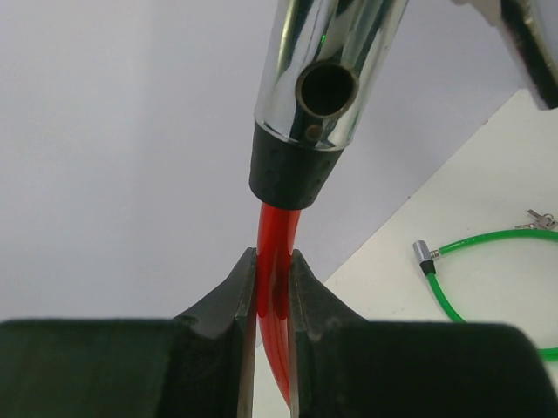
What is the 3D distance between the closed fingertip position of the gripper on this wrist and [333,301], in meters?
0.063

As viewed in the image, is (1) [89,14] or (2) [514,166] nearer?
(1) [89,14]

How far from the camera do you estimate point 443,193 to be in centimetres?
63.4

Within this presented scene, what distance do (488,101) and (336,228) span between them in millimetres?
405

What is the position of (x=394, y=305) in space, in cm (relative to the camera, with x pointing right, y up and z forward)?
(18.1, -14.6, 53.9)

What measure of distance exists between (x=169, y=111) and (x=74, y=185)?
170 millimetres

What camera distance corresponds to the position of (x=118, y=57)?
0.447 m

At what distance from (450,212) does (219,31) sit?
477mm

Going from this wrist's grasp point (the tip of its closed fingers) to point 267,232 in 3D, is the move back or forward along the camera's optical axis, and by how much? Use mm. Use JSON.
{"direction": "back", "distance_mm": 45}

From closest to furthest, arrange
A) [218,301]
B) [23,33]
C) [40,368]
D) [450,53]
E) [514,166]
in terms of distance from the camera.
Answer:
[40,368]
[218,301]
[23,33]
[514,166]
[450,53]

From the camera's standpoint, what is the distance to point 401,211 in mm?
673

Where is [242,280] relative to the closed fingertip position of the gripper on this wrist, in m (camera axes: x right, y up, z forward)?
(-0.008, -0.002, -0.046)

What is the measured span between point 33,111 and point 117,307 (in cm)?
31.7

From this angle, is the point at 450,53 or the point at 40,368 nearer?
the point at 40,368

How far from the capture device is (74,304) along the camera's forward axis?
0.529 meters

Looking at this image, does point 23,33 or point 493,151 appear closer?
point 23,33

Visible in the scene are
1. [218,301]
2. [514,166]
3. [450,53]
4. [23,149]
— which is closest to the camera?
[218,301]

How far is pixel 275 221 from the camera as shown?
0.100 meters

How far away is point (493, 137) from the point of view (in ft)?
2.122

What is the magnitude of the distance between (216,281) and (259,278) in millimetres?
502

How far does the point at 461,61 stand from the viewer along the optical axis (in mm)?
627

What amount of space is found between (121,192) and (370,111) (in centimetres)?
43.2

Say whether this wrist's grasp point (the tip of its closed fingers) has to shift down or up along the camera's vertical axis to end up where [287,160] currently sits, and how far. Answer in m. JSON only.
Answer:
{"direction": "up", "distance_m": 0.031}

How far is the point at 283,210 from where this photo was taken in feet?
0.317

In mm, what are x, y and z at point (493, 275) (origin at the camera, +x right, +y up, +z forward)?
(295, -86, 466)

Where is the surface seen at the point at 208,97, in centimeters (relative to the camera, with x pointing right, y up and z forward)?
(-10.8, 17.4, 50.0)

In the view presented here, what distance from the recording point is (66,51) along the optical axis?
427 millimetres
